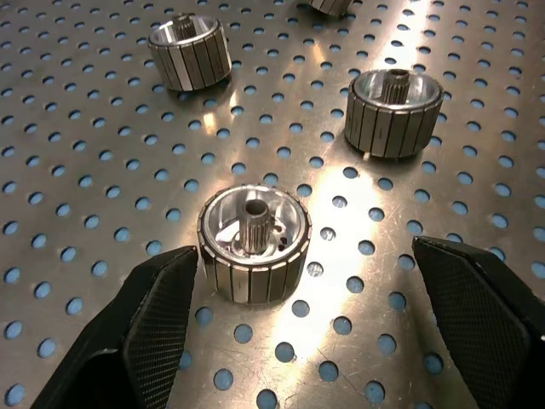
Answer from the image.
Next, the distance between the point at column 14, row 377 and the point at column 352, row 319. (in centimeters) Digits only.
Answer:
10.9
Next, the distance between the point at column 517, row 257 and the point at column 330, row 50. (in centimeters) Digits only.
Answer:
13.8
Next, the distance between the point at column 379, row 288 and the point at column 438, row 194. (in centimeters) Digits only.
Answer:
4.9
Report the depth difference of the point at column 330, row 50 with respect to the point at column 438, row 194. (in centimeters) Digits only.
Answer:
5.2
